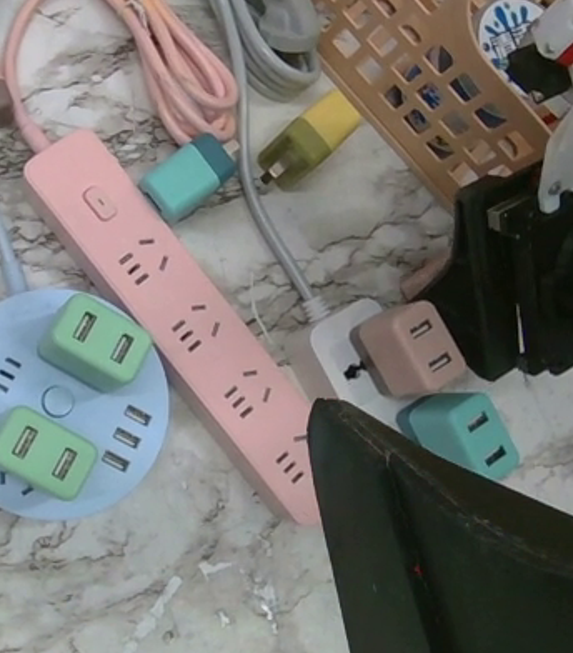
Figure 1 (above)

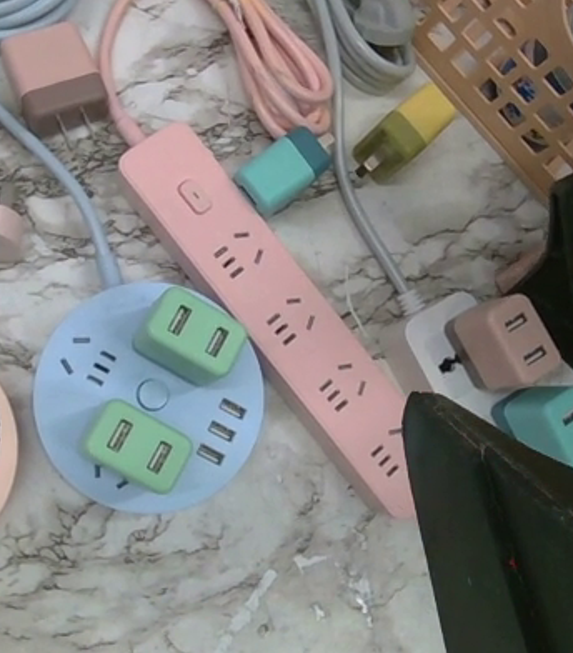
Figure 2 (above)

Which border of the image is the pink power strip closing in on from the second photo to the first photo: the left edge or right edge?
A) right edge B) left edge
B)

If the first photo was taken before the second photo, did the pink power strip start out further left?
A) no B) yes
B)

